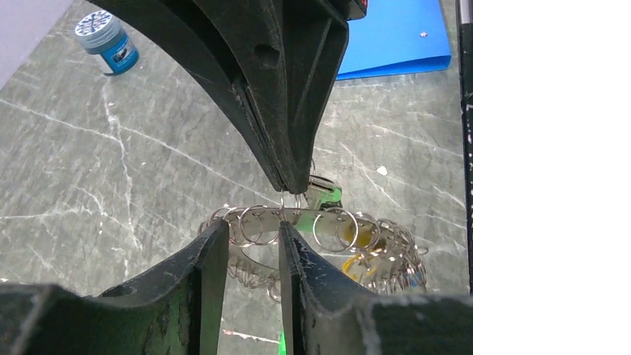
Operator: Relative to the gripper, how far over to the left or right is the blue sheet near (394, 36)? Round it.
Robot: Right 15 cm.
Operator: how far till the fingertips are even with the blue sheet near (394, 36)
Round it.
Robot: 31 cm.
